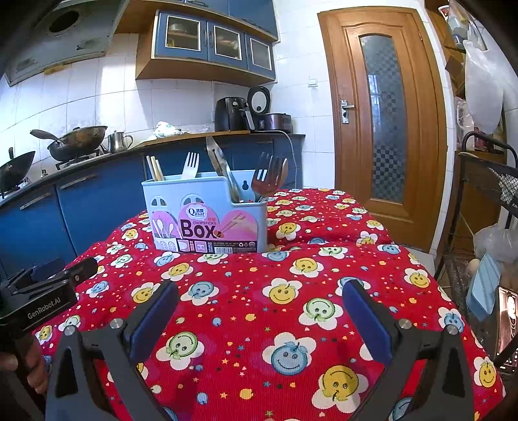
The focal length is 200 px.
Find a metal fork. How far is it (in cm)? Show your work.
Pixel: (267, 181)
Endpoints: (261, 197), (275, 157)
Apparent size = √((275 - 261)² + (197 - 157)²) = 42 px
Real size ≈ 5.2 cm
Distance from the camera = focal length · real size / apparent size = 200 · 5.2 / 42 = 24.8 cm
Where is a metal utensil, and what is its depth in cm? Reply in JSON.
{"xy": [220, 164], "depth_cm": 28.6}
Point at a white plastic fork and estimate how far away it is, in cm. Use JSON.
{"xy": [189, 171], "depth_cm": 29.6}
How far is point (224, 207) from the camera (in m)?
0.254
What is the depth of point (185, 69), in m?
0.920
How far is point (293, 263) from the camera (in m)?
0.236
